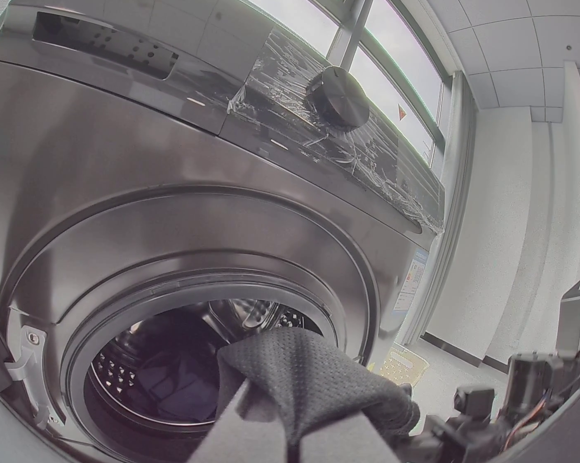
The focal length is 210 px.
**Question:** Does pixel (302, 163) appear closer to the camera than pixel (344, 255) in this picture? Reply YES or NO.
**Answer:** YES

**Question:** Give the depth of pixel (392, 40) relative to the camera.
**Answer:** Around 122.1 centimetres.

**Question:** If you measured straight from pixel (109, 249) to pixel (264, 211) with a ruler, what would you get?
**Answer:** Looks like 11.6 centimetres.

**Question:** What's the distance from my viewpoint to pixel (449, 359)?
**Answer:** Pixel (449, 359) sits about 152.9 centimetres away.

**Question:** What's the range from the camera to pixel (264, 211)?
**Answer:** 16.7 centimetres or so.

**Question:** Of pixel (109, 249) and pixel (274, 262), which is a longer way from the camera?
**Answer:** It's pixel (274, 262).

